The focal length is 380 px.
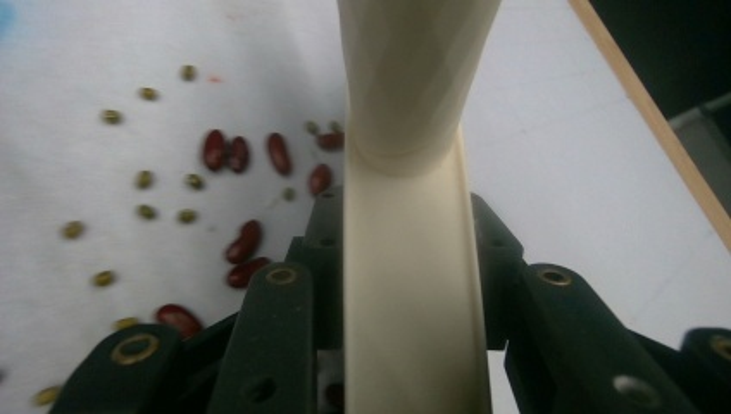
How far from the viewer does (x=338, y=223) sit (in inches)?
3.56

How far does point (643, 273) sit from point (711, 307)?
0.218ft

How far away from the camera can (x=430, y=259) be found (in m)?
0.078

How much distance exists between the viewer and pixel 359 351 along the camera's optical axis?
69 millimetres

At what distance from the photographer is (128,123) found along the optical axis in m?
0.124

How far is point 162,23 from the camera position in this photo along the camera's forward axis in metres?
0.142

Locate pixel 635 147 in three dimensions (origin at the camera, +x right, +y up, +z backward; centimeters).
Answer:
(20.1, 4.4, -27.6)

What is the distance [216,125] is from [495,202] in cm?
13.4

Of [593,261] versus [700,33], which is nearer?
[593,261]

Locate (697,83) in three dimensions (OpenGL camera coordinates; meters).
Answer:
(1.108, 0.410, -1.241)

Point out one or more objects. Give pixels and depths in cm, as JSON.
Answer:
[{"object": "brush", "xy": [406, 214], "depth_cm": 8.4}]

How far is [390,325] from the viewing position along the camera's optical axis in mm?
72

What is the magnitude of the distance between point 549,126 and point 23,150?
25.3 cm

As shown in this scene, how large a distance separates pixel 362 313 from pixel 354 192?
28 mm

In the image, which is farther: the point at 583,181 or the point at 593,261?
the point at 583,181

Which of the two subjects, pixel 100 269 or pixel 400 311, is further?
pixel 100 269

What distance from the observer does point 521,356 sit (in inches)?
2.72

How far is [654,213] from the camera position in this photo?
10.03 inches
